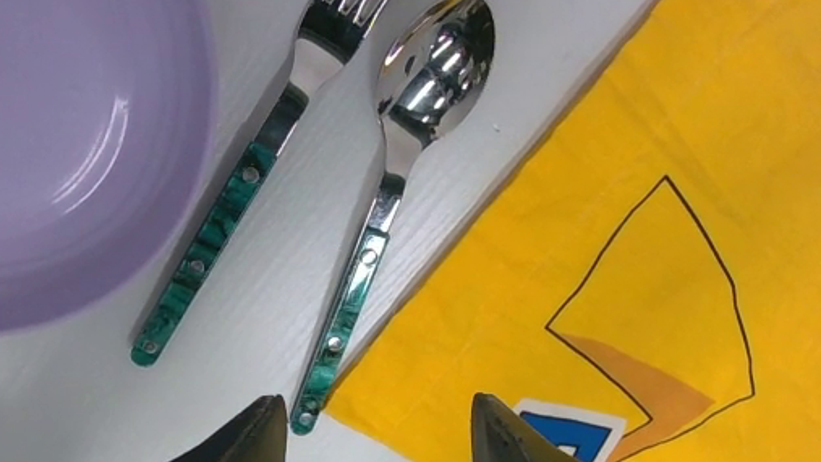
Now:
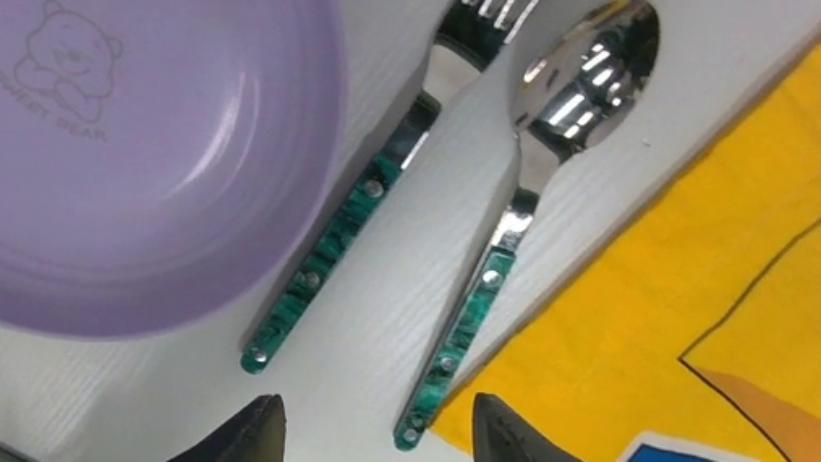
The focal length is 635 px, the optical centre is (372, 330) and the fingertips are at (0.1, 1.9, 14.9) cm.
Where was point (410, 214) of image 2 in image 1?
[287, 200]
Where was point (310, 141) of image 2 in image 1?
[185, 131]
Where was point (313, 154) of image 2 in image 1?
[188, 143]
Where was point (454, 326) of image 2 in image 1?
[338, 307]
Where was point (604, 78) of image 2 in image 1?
[452, 63]
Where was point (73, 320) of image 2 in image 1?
out of view
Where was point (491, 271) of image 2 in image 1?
[368, 252]
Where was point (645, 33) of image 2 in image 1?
[481, 21]
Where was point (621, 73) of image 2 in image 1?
[465, 59]
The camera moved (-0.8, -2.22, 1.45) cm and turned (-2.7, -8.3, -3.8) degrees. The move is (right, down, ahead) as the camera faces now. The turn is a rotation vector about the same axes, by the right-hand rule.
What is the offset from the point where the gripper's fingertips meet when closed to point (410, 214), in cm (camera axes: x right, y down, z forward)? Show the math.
Same point in image 1: (287, 200)
Lens distortion: small
Corrected for the turn = (287, 200) rotated by (2.7, 8.3, 3.8) degrees = (389, 167)
Disparity in y = 167 - 214 = -47 px
Pixels from centre = 167 - 330 = -163 px
Depth = (focal length · move down - pixels from centre · move ahead) / disparity = (635 · (-2.22) - (-163) · 1.45) / (-47) = (-1409.7 - (-236.35)) / (-47) = -1173.35 / (-47) = 25.0 cm
Right of the camera = (x - centre x) · depth / focal length = (410 - 372) · 25.0 / 635 = 1.5 cm
Down from the camera = (y - centre y) · depth / focal length = (214 - 330) · 25.0 / 635 = -4.6 cm
From the fingertips = (right, down, depth) - fingertips = (1.5, -4.6, 25.0) - (0.1, 1.9, 14.9) = (1.4, -6.5, 10.1) cm
Is that point where the fingertips would close? no
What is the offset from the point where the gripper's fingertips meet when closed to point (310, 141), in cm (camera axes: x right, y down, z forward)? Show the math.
Same point in image 1: (185, 131)
Lens distortion: small
Corrected for the turn = (185, 131) rotated by (2.7, 8.3, 3.8) degrees = (293, 95)
Disparity in y = 95 - 141 = -46 px
Pixels from centre = 95 - 330 = -235 px
Depth = (focal length · move down - pixels from centre · move ahead) / disparity = (635 · (-2.22) - (-235) · 1.45) / (-46) = (-1409.7 - (-340.75)) / (-46) = -1068.95 / (-46) = 23.2 cm
Right of the camera = (x - centre x) · depth / focal length = (310 - 372) · 23.2 / 635 = -2.3 cm
Down from the camera = (y - centre y) · depth / focal length = (141 - 330) · 23.2 / 635 = -6.9 cm
From the fingertips = (right, down, depth) - fingertips = (-2.3, -6.9, 23.2) - (0.1, 1.9, 14.9) = (-2.4, -8.8, 8.3) cm
Is that point where the fingertips would close? no
